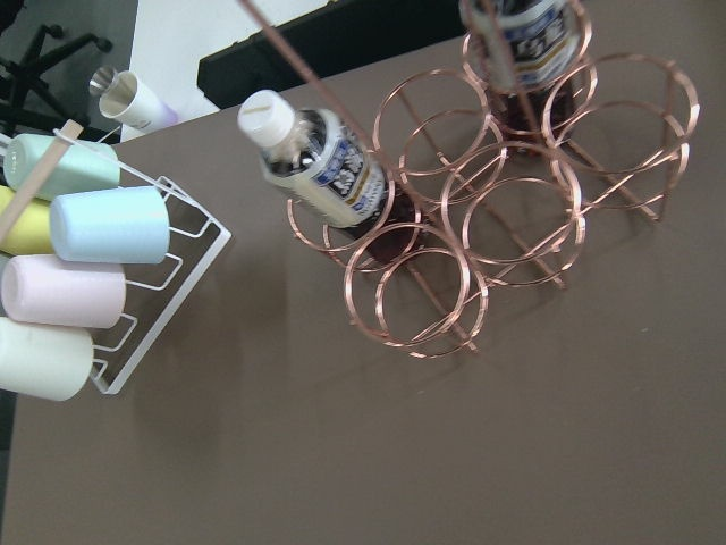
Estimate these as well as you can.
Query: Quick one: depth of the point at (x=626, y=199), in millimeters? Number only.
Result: 421
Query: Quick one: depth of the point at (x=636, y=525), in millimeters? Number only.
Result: 363
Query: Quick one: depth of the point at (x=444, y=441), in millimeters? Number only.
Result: 432
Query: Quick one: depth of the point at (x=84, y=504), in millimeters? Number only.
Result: 565
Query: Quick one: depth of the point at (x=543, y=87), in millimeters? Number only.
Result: 342
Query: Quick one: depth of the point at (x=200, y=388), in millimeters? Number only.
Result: 543
